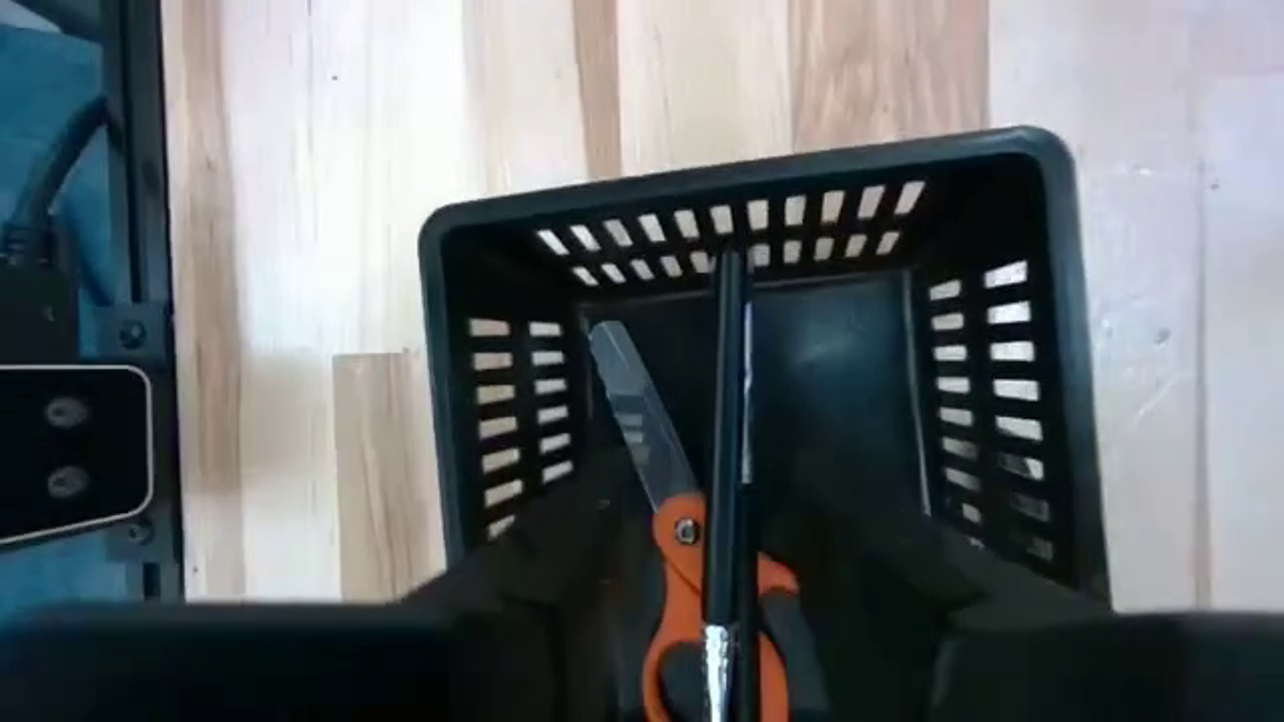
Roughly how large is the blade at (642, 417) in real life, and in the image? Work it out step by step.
Real size ≈ 4.5 cm
Endpoints: (603, 324), (674, 494)
Apparent size = √((674 − 603)² + (494 − 324)²) = 184 px
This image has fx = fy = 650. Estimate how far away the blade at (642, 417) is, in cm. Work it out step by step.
Depth = focal length × real size / apparent size = 650 × 4.5 / 184 = 15.9 cm
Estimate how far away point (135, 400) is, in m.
0.183
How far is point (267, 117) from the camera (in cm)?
18.8
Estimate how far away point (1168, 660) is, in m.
0.036
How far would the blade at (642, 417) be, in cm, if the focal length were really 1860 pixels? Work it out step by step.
Depth = focal length × real size / apparent size = 1860 × 4.5 / 184 = 45.5 cm
